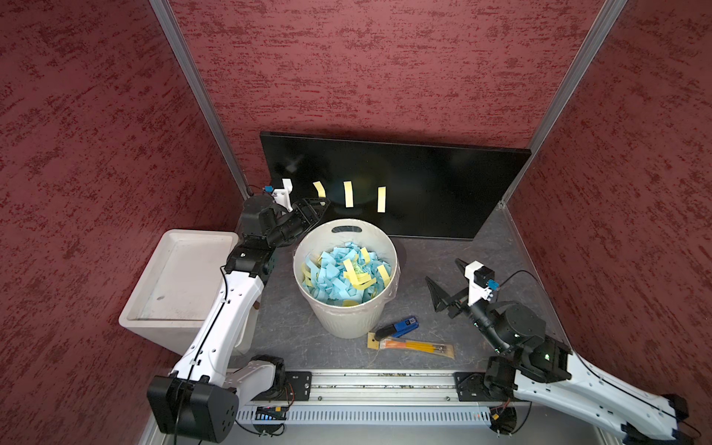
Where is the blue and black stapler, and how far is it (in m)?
(399, 329), 0.866 m
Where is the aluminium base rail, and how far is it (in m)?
(414, 386), 0.766 m
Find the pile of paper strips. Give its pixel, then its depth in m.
(348, 274), 0.715 m
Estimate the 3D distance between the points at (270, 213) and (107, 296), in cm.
41.8
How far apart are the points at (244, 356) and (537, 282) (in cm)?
105.8
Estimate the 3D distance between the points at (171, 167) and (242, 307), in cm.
55.7
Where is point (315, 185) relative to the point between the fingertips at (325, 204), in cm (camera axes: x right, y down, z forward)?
-2.6, -4.7, -0.8
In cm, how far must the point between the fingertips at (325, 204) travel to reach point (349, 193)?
7.0
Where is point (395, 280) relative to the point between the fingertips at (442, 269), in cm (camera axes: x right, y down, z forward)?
-11.0, 3.0, 2.2
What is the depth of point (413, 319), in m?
0.84
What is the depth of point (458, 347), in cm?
82.7
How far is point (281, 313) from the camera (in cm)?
88.8
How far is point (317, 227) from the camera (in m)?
0.74
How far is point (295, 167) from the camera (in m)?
0.71
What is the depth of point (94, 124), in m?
0.55
